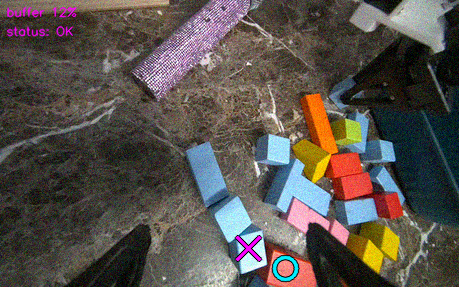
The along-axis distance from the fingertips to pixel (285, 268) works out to 2.7 centimetres.
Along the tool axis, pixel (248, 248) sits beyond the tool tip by 3.1 centimetres.
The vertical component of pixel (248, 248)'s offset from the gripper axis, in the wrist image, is 7.0 centimetres down.
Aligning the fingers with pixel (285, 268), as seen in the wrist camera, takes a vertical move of 9.3 centimetres down.
